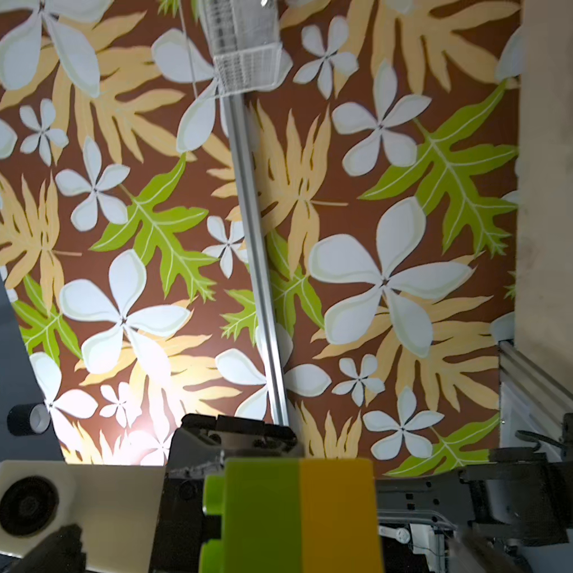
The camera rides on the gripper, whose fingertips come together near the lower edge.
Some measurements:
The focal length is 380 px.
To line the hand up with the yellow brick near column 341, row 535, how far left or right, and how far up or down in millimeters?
Translate 20 millimetres to the right and 5 millimetres up.
